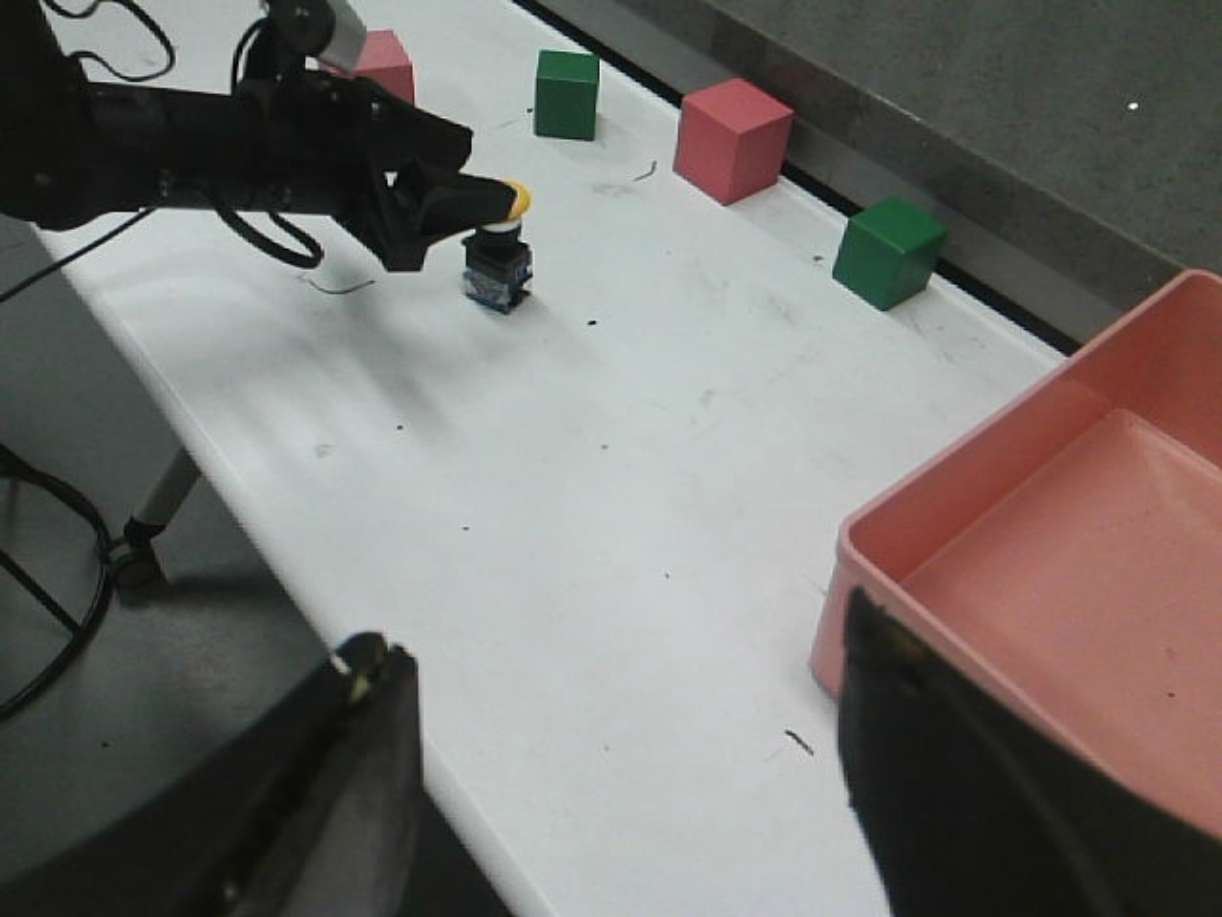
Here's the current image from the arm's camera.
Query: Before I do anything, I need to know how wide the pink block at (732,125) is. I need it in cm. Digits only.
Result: 7.8
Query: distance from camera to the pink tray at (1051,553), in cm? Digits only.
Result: 50.3
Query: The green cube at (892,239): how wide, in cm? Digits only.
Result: 6.6
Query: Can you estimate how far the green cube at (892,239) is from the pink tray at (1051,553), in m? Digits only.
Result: 0.224
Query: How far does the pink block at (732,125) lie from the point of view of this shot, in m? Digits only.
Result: 0.674
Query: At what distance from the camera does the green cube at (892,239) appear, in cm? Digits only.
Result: 61.2
